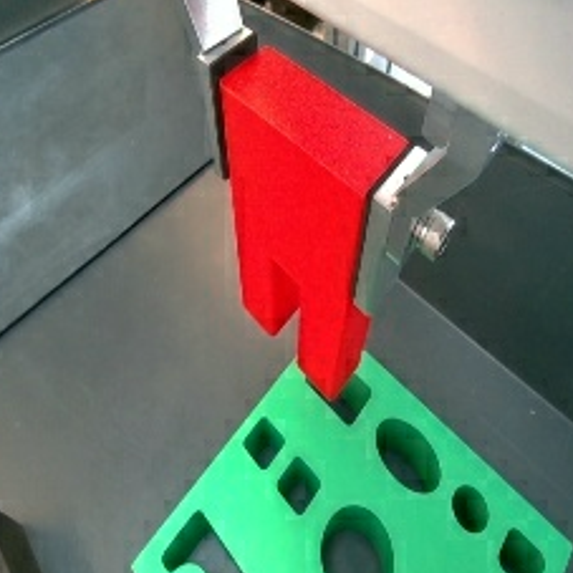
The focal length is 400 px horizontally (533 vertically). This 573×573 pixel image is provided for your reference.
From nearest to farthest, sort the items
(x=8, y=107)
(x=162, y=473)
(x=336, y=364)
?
(x=336, y=364) → (x=162, y=473) → (x=8, y=107)

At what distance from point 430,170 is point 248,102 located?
2.41 inches

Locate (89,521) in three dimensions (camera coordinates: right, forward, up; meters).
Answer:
(-0.180, 0.349, -0.161)

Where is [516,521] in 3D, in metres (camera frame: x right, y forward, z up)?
(0.174, 0.296, -0.133)

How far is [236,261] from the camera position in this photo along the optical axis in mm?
492

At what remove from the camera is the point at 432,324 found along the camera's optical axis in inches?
17.40

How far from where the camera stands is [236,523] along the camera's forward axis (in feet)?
0.985

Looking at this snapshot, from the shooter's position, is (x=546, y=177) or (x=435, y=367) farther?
(x=435, y=367)

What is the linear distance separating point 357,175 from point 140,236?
18.00 inches

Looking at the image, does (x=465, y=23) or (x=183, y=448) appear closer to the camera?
(x=465, y=23)

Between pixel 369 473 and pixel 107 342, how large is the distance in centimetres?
30.4

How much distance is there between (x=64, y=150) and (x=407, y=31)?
51.3 centimetres

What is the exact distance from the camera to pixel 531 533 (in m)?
0.291

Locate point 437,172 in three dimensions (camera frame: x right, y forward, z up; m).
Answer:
(0.038, 0.099, 0.021)

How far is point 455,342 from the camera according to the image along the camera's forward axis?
1.410 feet

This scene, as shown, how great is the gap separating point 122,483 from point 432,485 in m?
0.281

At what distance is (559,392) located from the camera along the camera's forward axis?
381 mm

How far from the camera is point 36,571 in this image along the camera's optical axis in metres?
0.322

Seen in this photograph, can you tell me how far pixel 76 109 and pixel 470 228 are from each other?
471 millimetres

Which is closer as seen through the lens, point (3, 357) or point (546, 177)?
point (546, 177)

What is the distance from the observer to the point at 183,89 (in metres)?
0.579

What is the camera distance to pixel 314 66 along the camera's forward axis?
0.438 m

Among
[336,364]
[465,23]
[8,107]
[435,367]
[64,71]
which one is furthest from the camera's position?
[64,71]
